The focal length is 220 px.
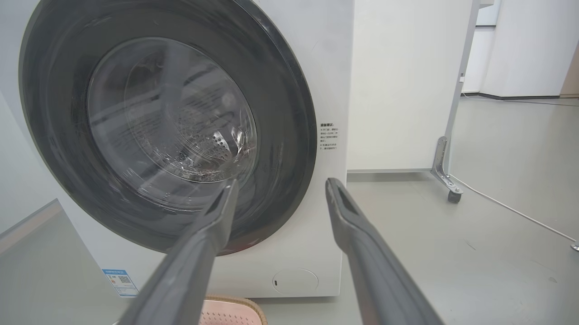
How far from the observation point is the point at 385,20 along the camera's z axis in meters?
0.80

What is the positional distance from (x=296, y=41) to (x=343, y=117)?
0.438ft

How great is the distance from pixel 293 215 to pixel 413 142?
0.81 meters

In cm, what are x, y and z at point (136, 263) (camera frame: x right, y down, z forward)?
(-35.8, 19.5, 51.6)

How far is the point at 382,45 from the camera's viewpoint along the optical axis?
0.83 metres

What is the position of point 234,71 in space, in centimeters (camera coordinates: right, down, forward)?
(-8.4, -16.3, 33.5)

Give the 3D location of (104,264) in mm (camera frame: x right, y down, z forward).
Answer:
(-445, 203, 523)

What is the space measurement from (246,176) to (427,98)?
2.897 ft

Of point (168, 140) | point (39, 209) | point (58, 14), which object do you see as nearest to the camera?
point (58, 14)

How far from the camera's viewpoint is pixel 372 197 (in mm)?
1039

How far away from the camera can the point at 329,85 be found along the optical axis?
0.34m

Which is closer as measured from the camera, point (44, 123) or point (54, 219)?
point (44, 123)

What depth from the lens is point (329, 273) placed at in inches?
21.08

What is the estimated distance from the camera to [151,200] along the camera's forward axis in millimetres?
448

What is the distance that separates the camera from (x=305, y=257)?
20.04 inches

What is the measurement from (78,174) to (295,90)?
1.415 ft

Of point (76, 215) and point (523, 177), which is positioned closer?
point (76, 215)

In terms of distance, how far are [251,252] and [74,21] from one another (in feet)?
1.59

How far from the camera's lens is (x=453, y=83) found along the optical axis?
889mm

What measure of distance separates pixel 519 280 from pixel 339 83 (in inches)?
30.05

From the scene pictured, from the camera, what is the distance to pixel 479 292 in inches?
22.95

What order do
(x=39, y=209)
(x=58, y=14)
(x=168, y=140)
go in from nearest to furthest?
(x=58, y=14) < (x=168, y=140) < (x=39, y=209)
